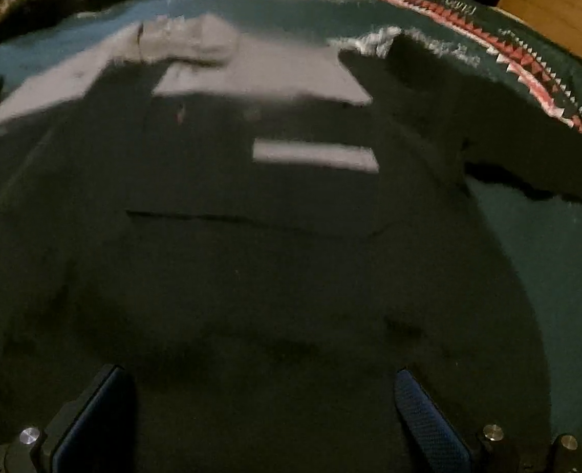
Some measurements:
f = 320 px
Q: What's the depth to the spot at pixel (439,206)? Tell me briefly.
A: Around 160 mm.
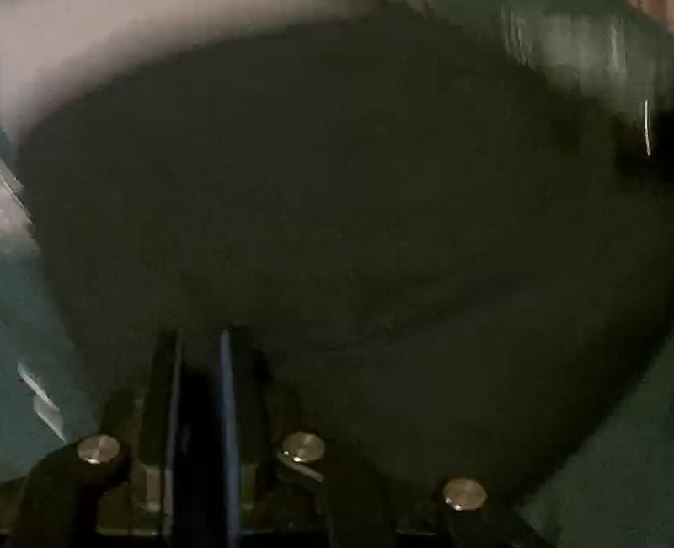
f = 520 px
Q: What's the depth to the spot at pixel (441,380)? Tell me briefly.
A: Around 152 mm.
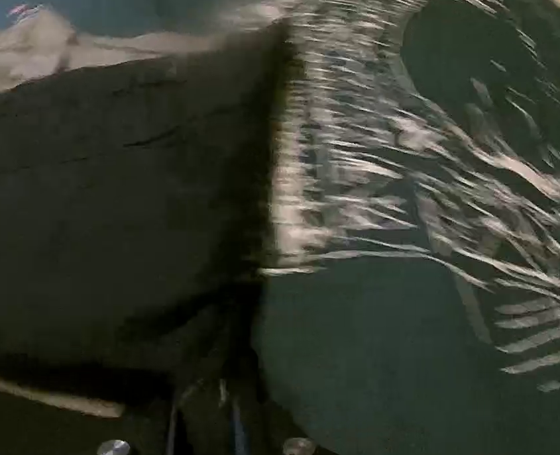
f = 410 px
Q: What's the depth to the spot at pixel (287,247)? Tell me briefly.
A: Around 130 mm.
